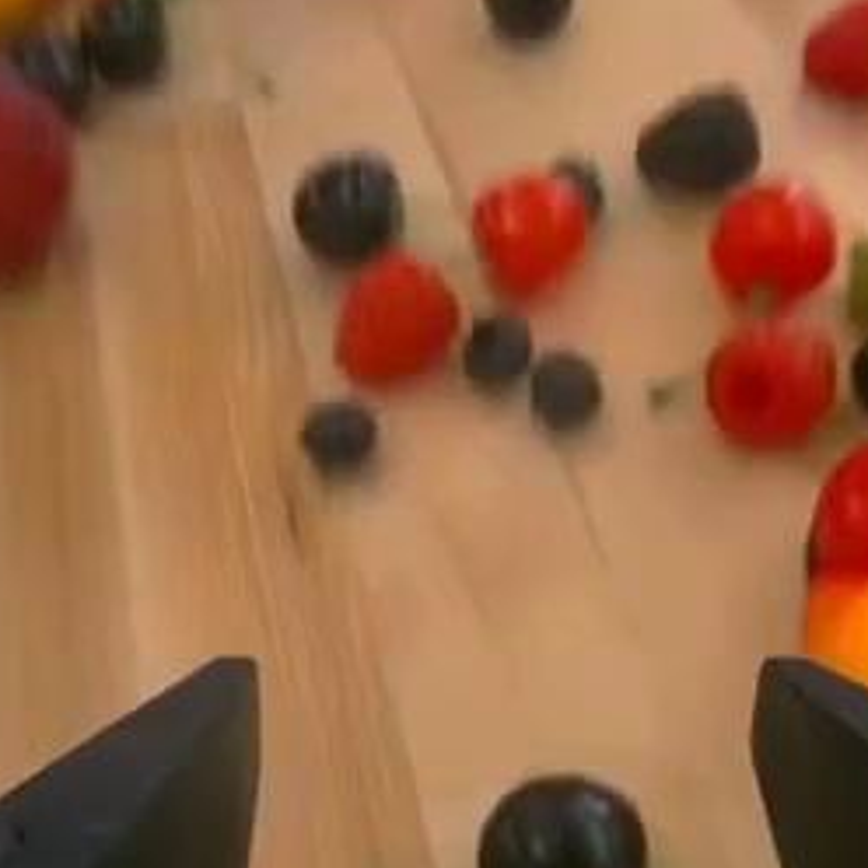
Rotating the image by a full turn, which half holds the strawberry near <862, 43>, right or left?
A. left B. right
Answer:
B. right
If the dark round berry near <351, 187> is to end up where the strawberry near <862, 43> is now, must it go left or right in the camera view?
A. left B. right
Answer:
B. right
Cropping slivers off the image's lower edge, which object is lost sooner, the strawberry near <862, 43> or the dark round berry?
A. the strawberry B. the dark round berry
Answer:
B. the dark round berry
